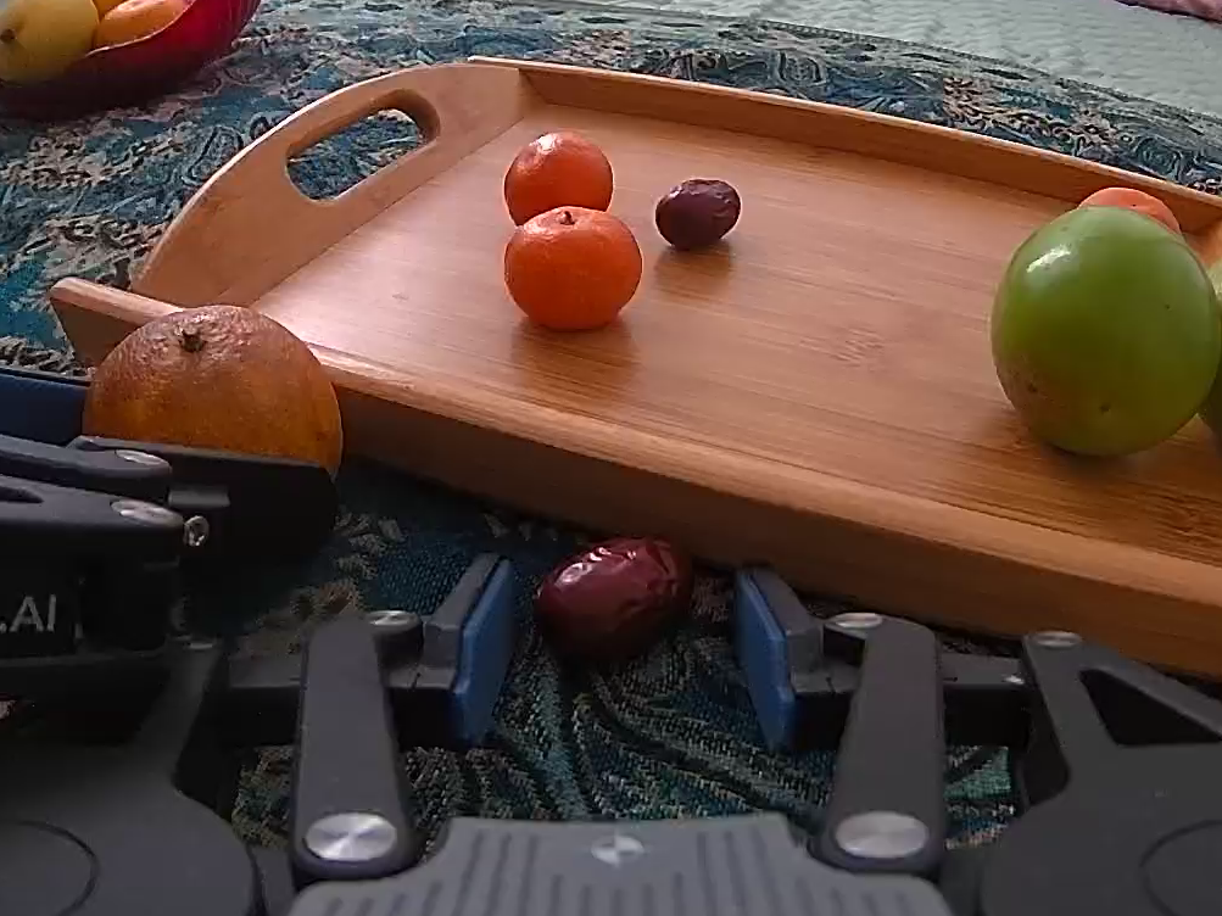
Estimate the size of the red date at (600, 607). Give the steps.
Actual span ≈ 2.9 cm
Edge pixels: (553, 644), (677, 549)
Span in the image = √((677 − 553)² + (644 − 549)²) = 156 px
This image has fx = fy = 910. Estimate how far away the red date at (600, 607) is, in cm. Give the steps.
Depth = focal length × actual span ÷ span in the image = 910 × 2.9 ÷ 156 = 16.9 cm
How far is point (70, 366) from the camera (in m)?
0.23
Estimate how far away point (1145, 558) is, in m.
0.14
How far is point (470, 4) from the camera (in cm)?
64.9
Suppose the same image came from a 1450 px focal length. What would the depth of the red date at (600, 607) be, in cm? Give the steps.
Depth = focal length × actual span ÷ span in the image = 1450 × 2.9 ÷ 156 = 27.0 cm
